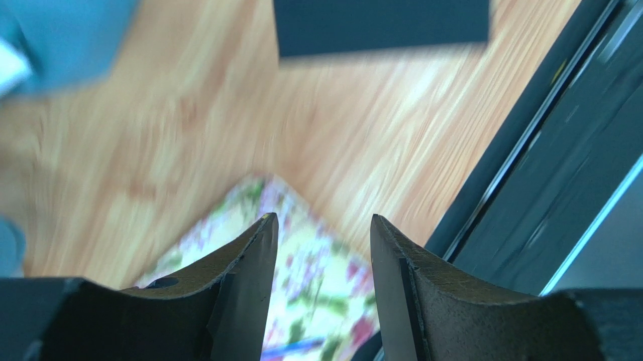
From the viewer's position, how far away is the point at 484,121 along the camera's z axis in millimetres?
325

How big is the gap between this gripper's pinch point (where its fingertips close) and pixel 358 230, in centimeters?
19.6

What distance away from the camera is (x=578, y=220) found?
1.165 ft

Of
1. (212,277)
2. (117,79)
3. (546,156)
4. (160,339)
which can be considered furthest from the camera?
(546,156)

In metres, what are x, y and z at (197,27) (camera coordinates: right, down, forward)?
(-0.111, -0.135, 0.280)

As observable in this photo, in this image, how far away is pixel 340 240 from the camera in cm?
34.1

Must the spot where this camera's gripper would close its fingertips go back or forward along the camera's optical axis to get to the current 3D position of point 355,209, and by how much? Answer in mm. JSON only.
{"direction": "forward", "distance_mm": 185}

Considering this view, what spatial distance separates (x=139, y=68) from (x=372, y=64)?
0.208 m

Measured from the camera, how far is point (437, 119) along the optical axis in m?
0.320

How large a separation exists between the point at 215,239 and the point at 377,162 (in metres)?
0.178

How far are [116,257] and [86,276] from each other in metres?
0.037

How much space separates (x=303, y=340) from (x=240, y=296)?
31.4cm

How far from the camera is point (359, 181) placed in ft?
1.075

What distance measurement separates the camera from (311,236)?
33.2 cm

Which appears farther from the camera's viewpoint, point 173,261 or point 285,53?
point 173,261

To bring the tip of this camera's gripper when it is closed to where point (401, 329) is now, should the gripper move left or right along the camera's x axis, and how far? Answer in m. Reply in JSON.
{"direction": "right", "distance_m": 0.021}

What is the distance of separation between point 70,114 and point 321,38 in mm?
233

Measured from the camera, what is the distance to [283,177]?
0.319m

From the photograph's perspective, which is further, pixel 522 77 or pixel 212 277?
pixel 522 77

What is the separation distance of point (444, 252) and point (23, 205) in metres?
0.421

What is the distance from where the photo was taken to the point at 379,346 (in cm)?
38.5

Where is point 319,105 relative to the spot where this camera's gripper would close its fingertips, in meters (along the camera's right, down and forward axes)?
(-0.006, -0.093, 0.156)

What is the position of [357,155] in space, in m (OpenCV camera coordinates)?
(0.031, -0.028, 0.321)

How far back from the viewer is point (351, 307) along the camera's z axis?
0.357 m

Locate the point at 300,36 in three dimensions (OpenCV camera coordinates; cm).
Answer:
(-2.3, -13.1, 28.9)

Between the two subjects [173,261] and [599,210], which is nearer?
[173,261]

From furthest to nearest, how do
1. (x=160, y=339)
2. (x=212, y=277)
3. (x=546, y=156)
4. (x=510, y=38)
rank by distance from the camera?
(x=546, y=156)
(x=510, y=38)
(x=212, y=277)
(x=160, y=339)
